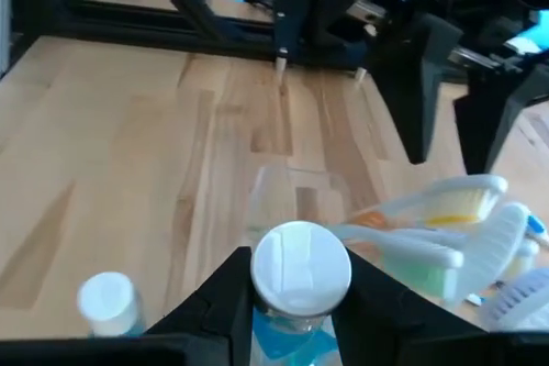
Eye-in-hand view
### Does the white cap near (300, 268) measure less than 10mm from side to side?
1: Yes 2: No
2

